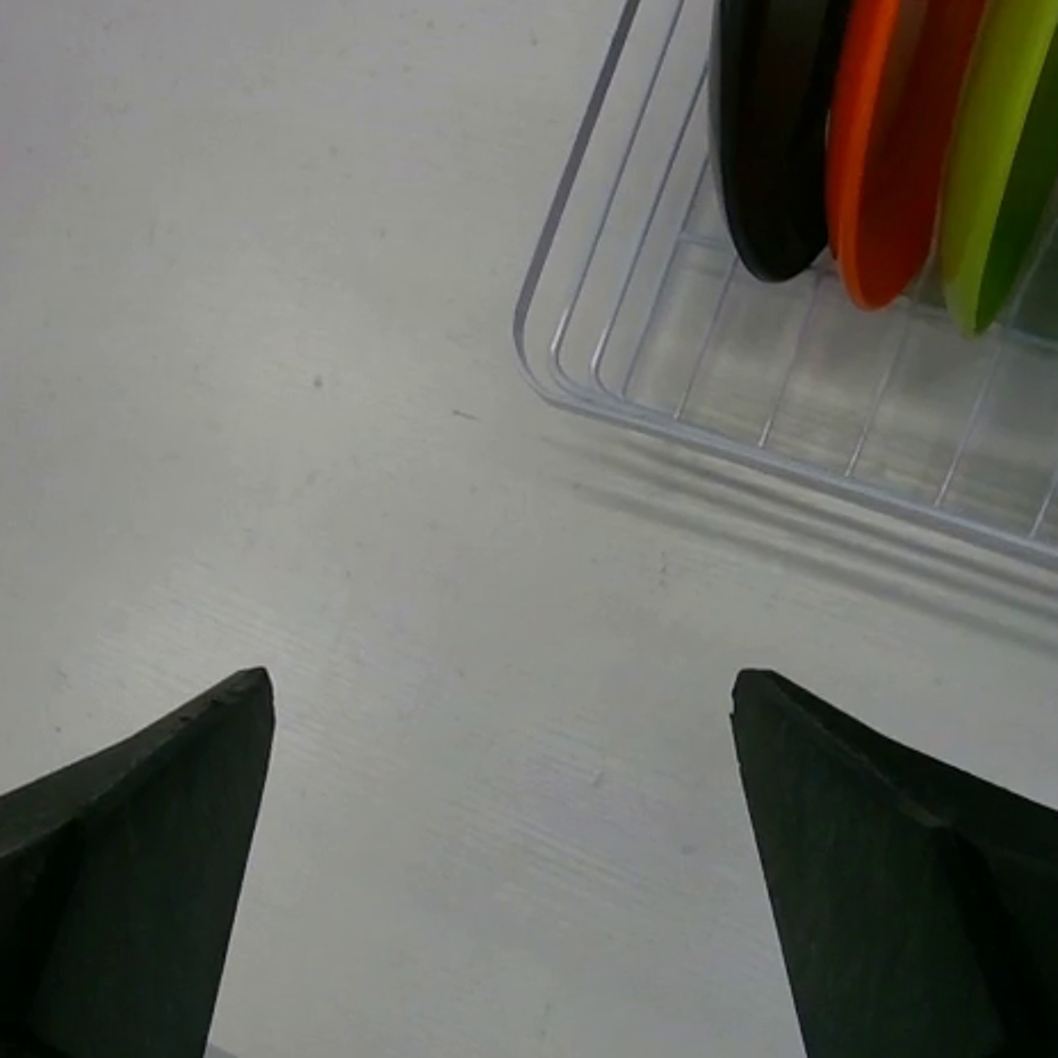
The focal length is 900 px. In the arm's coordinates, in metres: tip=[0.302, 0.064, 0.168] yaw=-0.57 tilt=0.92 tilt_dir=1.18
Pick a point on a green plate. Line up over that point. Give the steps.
Green plate: at (1038, 46)
Going straight down, the gripper lands at: (614, 648)
Gap right in the image ≈ 0.099 m
Gap up in the image ≈ 0.123 m
Image right, in the arm's axes = (cos(yaw), sin(yaw)) = (cos(-0.57), sin(-0.57)) = (0.842, -0.540)
Image up, in the arm's axes = (-sin(yaw), cos(yaw)) = (0.540, 0.842)
Move = gap right · image right + gap up · image up = 0.099 · (0.842, -0.540) + 0.123 · (0.540, 0.842) = (0.150, 0.050) m
Target = tip + move = (0.302, 0.064) + (0.150, 0.050) = (0.452, 0.114) m
Distance to move = √(0.150² + 0.050²) = 0.158 m
Lined up before moving (within 0.02 m)? 0.158 ≥ 0.02, so no
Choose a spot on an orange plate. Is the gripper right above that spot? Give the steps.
Orange plate: at (906, 46)
Going straight down, the gripper lands at: (614, 648)
Gap right in the image ≈ 0.080 m
Gap up in the image ≈ 0.142 m
Image right, in the arm's axes = (cos(yaw), sin(yaw)) = (cos(-0.57), sin(-0.57)) = (0.842, -0.540)
Image up, in the arm's axes = (-sin(yaw), cos(yaw)) = (0.540, 0.842)
Move = gap right · image right + gap up · image up = 0.080 · (0.842, -0.540) + 0.142 · (0.540, 0.842) = (0.144, 0.076) m
Target = tip + move = (0.302, 0.064) + (0.144, 0.076) = (0.446, 0.140) m
Distance to move = √(0.144² + 0.076²) = 0.163 m
Lined up (within 0.02 m)? 0.163 ≥ 0.02, so no
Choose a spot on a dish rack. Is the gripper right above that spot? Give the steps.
Dish rack: at (1018, 450)
Going straight down, the gripper lands at: (614, 648)
Gap right in the image ≈ 0.134 m
Gap up in the image ≈ 0.066 m
Image right, in the arm's axes = (cos(yaw), sin(yaw)) = (cos(-0.57), sin(-0.57)) = (0.842, -0.540)
Image up, in the arm's axes = (-sin(yaw), cos(yaw)) = (0.540, 0.842)
Move = gap right · image right + gap up · image up = 0.134 · (0.842, -0.540) + 0.066 · (0.540, 0.842) = (0.148, -0.017) m
Target = tip + move = (0.302, 0.064) + (0.148, -0.017) = (0.450, 0.047) m
Distance to move = √(0.148² + (-0.017)²) = 0.149 m
Lined up (within 0.02 m)? 0.149 ≥ 0.02, so no
